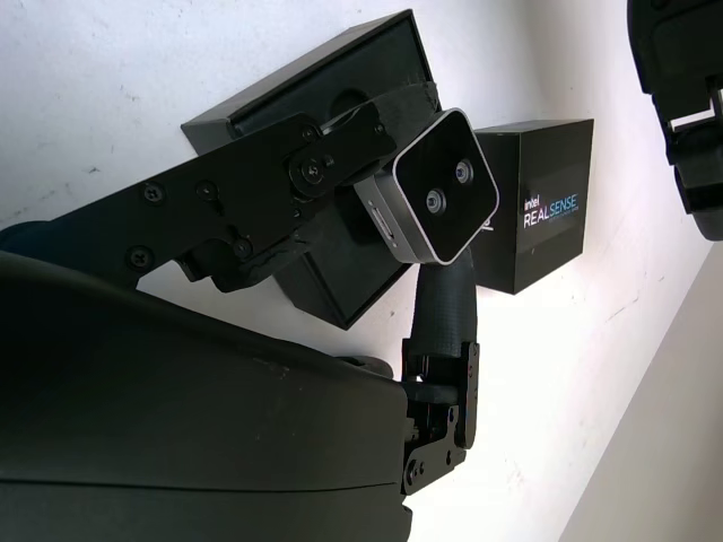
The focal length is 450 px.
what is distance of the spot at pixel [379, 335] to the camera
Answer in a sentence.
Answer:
The depth is 243mm.
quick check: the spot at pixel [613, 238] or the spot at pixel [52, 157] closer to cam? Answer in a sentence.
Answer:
The spot at pixel [52, 157] is closer.
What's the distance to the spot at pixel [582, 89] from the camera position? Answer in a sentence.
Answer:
The camera is 340mm from the spot at pixel [582, 89].
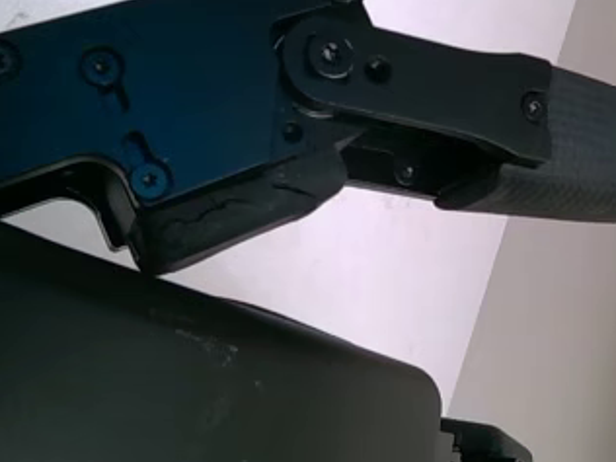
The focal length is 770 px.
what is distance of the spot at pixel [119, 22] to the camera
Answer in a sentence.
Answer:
The depth is 81mm.
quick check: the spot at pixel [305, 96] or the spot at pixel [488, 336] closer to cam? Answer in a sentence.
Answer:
The spot at pixel [305, 96] is closer.
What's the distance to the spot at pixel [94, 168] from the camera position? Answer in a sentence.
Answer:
The camera is 81mm from the spot at pixel [94, 168].
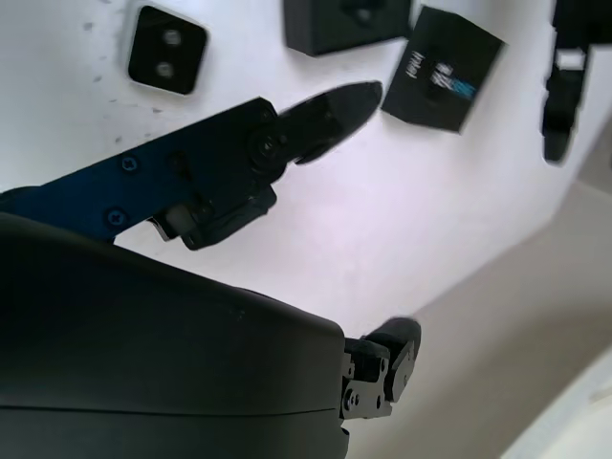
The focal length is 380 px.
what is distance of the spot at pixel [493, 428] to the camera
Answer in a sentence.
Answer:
The depth is 815mm.
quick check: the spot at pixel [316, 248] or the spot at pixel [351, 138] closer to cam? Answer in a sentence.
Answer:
The spot at pixel [351, 138] is closer.
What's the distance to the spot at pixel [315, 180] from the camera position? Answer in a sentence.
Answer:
The camera is 371mm from the spot at pixel [315, 180].
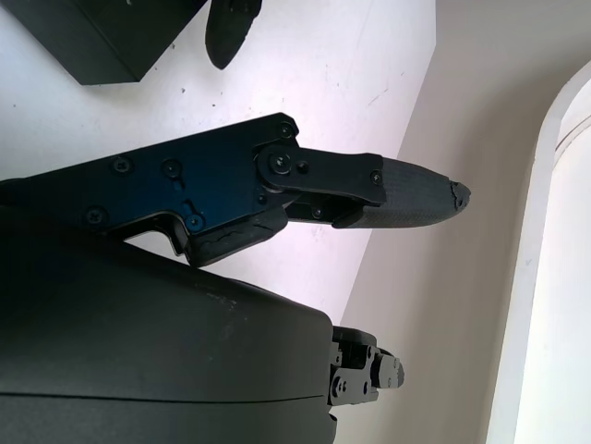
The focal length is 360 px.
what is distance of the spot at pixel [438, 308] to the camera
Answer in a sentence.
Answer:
The depth is 845mm.
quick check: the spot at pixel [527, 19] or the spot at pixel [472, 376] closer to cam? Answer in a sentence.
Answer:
The spot at pixel [472, 376] is closer.
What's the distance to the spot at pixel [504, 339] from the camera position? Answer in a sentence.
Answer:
The camera is 640mm from the spot at pixel [504, 339].
